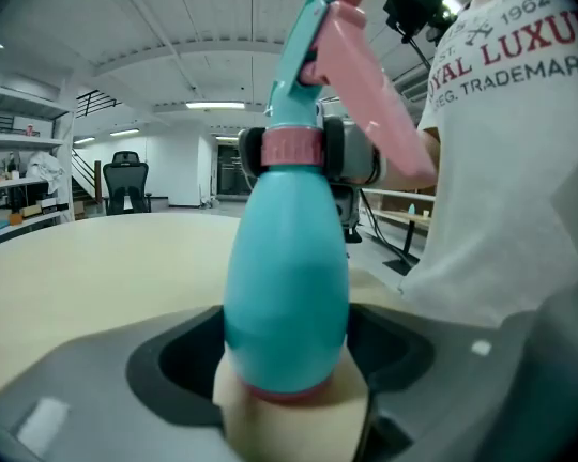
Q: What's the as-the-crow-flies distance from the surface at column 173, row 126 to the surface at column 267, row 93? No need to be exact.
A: About 3.3 m
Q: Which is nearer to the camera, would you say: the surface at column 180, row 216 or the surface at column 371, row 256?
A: The surface at column 180, row 216
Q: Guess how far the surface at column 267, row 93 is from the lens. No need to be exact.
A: About 2.8 m
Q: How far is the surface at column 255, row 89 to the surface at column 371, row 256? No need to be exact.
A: About 3.9 m
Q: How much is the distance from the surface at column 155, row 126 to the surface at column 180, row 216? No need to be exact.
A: About 5.9 m
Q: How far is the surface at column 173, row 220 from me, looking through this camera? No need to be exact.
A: About 0.5 m
